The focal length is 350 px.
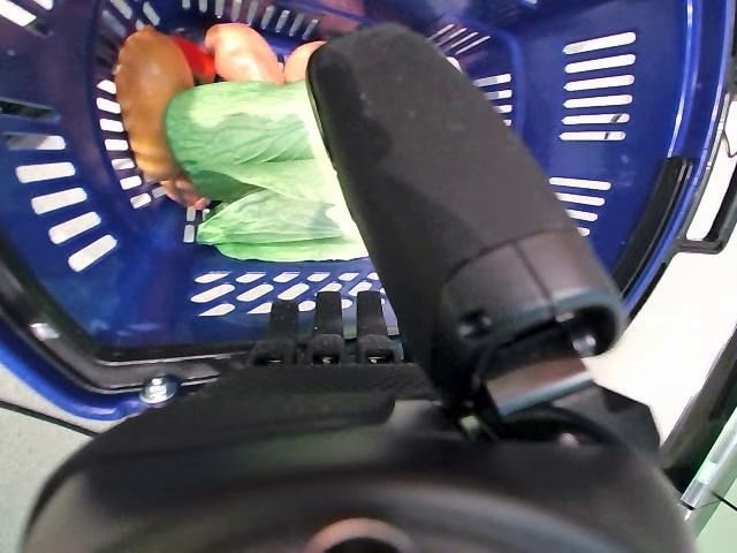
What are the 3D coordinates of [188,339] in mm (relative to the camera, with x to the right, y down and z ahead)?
(-86, 33, 175)

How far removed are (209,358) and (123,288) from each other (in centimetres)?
8.0

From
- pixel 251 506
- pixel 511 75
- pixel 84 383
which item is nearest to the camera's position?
pixel 251 506

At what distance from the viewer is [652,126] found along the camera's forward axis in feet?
0.69

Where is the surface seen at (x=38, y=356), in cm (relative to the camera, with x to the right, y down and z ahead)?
(-12.4, 3.2, 13.3)

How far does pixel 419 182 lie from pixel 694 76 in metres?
0.23

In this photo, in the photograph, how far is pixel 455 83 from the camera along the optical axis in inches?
2.76

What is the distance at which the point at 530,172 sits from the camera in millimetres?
61

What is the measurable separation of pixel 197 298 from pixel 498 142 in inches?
7.87

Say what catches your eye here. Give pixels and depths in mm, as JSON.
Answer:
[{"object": "brown potato", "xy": [144, 76], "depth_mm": 260}]

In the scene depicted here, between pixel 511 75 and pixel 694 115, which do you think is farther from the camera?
pixel 511 75

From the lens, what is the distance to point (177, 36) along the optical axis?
0.30 m

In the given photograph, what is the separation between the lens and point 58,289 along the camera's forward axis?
155 millimetres

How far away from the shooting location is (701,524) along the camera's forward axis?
0.94 metres

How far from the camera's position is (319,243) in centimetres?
27.4

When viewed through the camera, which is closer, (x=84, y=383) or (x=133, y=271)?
(x=84, y=383)

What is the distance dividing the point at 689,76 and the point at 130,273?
0.34 meters

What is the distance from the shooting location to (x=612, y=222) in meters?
0.23
